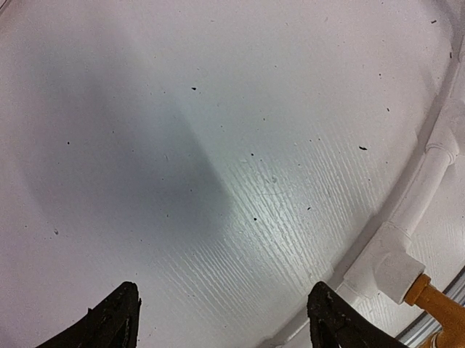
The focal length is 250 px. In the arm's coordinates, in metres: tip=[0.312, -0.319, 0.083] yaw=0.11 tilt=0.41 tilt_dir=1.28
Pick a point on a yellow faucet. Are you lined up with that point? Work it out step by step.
Yellow faucet: pixel (423, 295)
Spot straight below the gripper: (208, 234)
Error right in the picture: about 0.150 m
Error up in the picture: about -0.047 m
Picture right, in the arm's axes = (cos(yaw), sin(yaw)) = (cos(0.11), sin(0.11)) = (0.994, 0.110)
Picture up, in the arm's axes = (-sin(yaw), cos(yaw)) = (-0.110, 0.994)
Move = error right * picture right + error up * picture up = 0.150 * (0.994, 0.110) + (-0.047) * (-0.110, 0.994) = (0.154, -0.030) m
New position = tip + move = (0.312, -0.319) + (0.154, -0.030) = (0.466, -0.349) m
Distance to move = sqrt(0.154^2 + (-0.030)^2) = 0.157 m
Lined up (within 0.02 m)? 0.157 >= 0.02, so no
